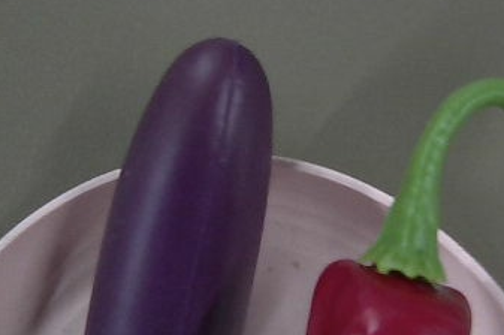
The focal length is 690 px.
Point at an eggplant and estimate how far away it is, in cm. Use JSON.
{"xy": [187, 211], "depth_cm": 16.7}
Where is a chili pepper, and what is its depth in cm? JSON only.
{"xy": [389, 331], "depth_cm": 11.9}
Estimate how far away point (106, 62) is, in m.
0.246
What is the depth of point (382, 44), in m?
0.234
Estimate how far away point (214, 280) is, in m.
0.169
